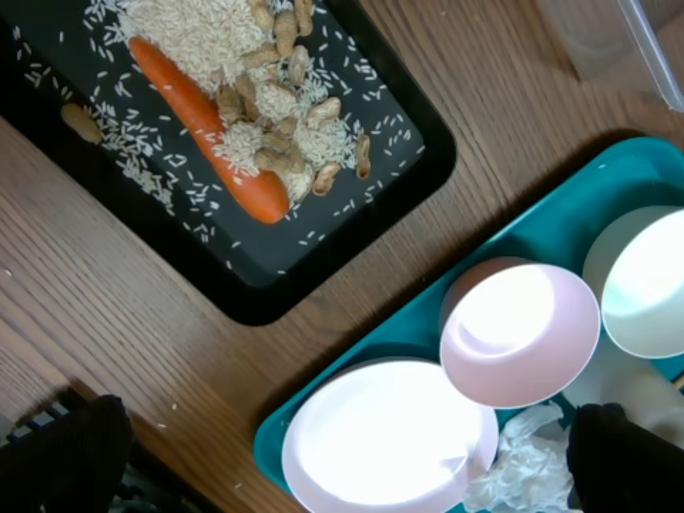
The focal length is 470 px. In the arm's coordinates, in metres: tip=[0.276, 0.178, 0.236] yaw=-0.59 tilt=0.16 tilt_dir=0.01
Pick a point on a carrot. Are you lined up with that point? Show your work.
Carrot: at (261, 197)
Spot straight below the gripper: (303, 183)
Gap right in the picture ≈ -0.027 m
Gap up in the picture ≈ -0.004 m
Picture right, in the arm's axes = (cos(yaw), sin(yaw)) = (cos(-0.59), sin(-0.59)) = (0.831, -0.556)
Picture up, in the arm's axes = (-sin(yaw), cos(yaw)) = (0.556, 0.831)
Move = gap right * picture right + gap up * picture up = -0.027 * (0.831, -0.556) + (-0.004) * (0.556, 0.831) = (-0.025, 0.012) m
New position = tip + move = (0.276, 0.178) + (-0.025, 0.012) = (0.251, 0.190) m
Distance to move = sqrt((-0.025)^2 + 0.012^2) = 0.028 m
Lined up (within 0.02 m)? 0.028 >= 0.02, so no
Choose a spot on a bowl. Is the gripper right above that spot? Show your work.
Bowl: at (670, 264)
Spot straight below the gripper: (303, 183)
Gap right in the picture ≈ 0.292 m
Gap up in the picture ≈ -0.067 m
Picture right, in the arm's axes = (cos(yaw), sin(yaw)) = (cos(-0.59), sin(-0.59)) = (0.831, -0.556)
Picture up, in the arm's axes = (-sin(yaw), cos(yaw)) = (0.556, 0.831)
Move = gap right * picture right + gap up * picture up = 0.292 * (0.831, -0.556) + (-0.067) * (0.556, 0.831) = (0.205, -0.218) m
New position = tip + move = (0.276, 0.178) + (0.205, -0.218) = (0.481, -0.040) m
Distance to move = sqrt(0.205^2 + (-0.218)^2) = 0.299 m
Lined up (within 0.02 m)? 0.299 >= 0.02, so no
